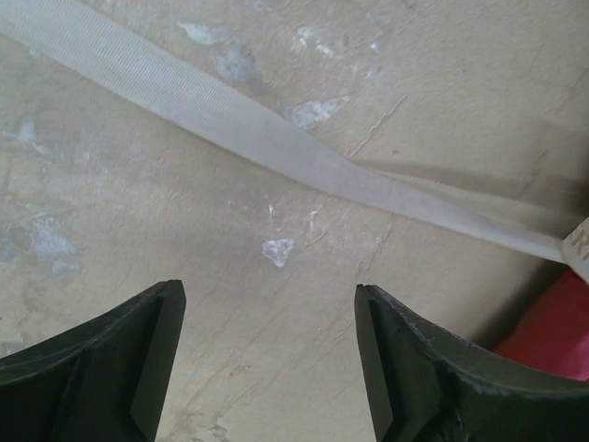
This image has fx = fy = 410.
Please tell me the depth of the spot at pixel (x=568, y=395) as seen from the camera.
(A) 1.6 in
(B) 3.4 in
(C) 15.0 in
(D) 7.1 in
A
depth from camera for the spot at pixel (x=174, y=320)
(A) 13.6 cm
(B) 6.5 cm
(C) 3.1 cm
A
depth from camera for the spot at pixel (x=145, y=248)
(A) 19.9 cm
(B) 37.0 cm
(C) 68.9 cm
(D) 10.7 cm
A
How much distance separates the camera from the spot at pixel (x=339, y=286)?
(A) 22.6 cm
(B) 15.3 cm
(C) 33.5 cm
A
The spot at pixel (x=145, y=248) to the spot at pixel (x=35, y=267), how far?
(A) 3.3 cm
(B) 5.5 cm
B
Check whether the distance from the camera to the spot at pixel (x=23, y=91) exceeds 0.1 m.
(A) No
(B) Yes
B
